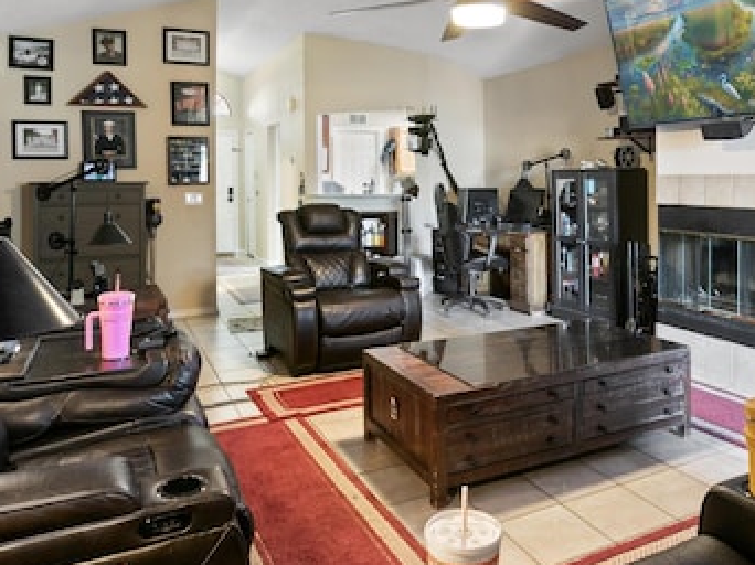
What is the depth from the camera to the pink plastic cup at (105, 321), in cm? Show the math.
Edge pixels: (109, 290), (108, 362)
True size across the line of sight: about 27.8 cm
Size in the image = sqrt((109 - 108)^2 + (362 - 290)^2) = 72 px
Focal length: about 670 px
Depth = focal length * true size / size in the image = 670 * 27.8 / 72 = 258.7 cm
